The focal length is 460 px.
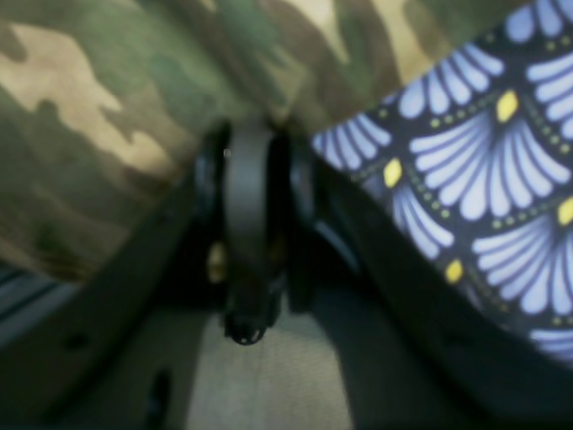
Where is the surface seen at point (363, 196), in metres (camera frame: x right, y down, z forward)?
(0.015, -0.004, 0.089)

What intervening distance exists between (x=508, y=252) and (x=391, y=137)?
39mm

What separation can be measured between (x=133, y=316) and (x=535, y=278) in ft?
0.306

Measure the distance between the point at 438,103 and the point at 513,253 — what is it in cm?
4.0

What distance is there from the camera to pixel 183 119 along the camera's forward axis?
0.384ft

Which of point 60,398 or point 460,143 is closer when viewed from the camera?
point 60,398

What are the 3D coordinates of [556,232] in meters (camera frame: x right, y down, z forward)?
(0.061, 0.004, 0.108)

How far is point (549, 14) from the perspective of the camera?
0.091 metres

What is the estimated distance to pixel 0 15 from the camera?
12.2 centimetres

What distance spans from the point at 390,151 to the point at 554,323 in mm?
57

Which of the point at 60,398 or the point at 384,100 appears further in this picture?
the point at 384,100

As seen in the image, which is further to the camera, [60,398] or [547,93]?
[547,93]

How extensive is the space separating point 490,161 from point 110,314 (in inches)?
3.36

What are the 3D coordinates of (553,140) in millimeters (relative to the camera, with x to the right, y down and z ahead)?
(57, -16, 100)

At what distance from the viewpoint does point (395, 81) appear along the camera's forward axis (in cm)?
10.2

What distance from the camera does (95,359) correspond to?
0.055 m

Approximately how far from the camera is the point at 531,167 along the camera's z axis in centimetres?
10.3

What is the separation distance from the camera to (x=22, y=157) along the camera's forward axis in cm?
13.2

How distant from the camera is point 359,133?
4.34 inches

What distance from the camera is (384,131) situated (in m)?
0.108

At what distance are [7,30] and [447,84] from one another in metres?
0.117
